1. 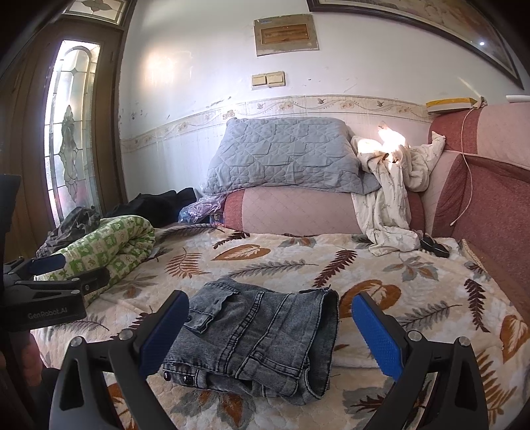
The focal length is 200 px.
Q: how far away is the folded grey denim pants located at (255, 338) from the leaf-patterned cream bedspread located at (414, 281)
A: About 401mm.
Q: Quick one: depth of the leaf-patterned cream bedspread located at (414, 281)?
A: About 392mm.
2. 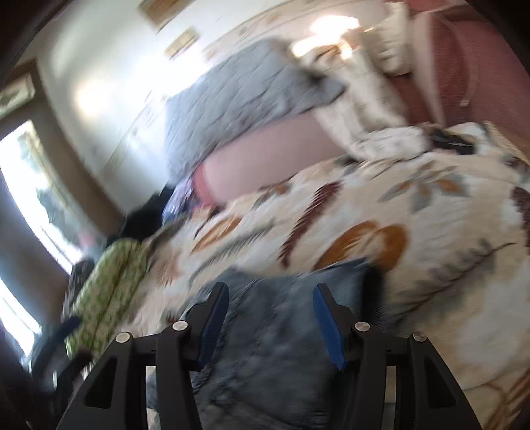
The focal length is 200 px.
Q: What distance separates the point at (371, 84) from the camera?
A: About 323mm.
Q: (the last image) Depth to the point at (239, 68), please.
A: About 481mm.
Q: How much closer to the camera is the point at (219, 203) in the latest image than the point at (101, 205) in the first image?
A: 284mm.
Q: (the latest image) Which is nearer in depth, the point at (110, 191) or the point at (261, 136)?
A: The point at (261, 136).
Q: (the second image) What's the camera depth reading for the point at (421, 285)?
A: About 170mm.
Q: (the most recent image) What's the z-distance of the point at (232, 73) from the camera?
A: About 495mm.
